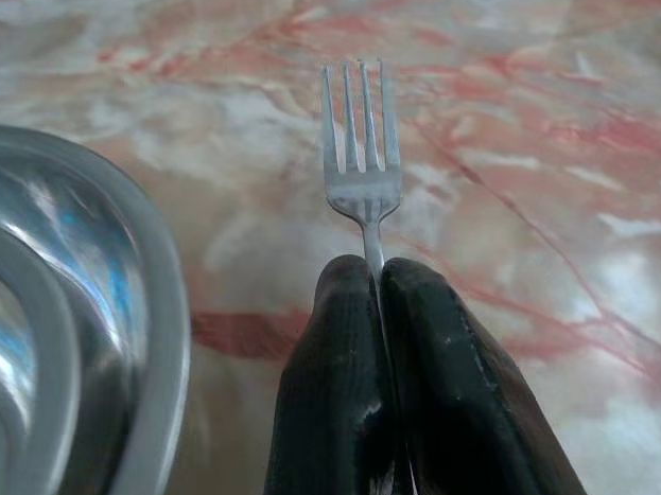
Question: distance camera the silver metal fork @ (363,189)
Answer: ~13.4 cm

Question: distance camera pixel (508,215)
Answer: ~16.8 cm

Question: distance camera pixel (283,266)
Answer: ~15.1 cm

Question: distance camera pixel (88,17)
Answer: ~27.8 cm

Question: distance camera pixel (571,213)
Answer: ~17.0 cm

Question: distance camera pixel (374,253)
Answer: ~11.9 cm

